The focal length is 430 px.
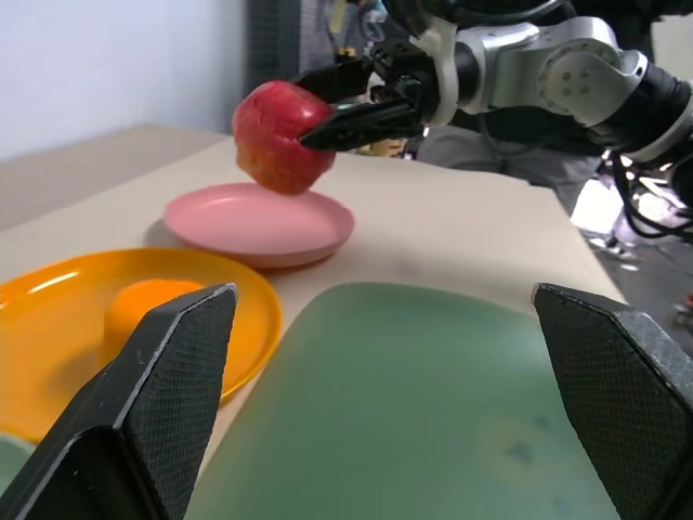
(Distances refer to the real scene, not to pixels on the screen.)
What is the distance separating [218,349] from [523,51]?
31.1cm

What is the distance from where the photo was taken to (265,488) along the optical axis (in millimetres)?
204

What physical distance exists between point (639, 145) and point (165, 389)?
38.1 cm

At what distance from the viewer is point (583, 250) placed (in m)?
0.51

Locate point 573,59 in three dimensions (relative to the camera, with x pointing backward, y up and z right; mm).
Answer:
(-293, 142, 157)

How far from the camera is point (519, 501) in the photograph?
0.21 m

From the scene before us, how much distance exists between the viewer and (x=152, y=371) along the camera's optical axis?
6.3 cm

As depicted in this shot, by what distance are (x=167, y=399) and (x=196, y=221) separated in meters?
0.42

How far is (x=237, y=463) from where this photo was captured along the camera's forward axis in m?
0.21

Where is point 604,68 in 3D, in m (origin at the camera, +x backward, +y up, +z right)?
(-0.294, 0.135, 0.180)

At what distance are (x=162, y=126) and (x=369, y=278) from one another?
69.7 centimetres

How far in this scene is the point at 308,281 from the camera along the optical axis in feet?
1.25

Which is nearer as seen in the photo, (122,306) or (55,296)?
(122,306)

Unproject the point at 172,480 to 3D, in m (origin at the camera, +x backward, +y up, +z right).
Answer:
(-0.066, -0.034, -0.027)

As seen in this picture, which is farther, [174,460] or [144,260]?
[144,260]

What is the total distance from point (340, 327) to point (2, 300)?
0.772ft

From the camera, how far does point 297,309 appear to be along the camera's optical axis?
1.118 ft

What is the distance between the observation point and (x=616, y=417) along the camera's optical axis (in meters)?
0.07

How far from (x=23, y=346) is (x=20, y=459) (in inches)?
4.18

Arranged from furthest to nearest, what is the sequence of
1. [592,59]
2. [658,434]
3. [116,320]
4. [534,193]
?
[534,193], [592,59], [116,320], [658,434]

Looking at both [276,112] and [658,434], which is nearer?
[658,434]

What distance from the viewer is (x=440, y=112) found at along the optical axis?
11.51 inches

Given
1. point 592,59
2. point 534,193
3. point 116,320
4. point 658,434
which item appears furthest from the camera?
point 534,193
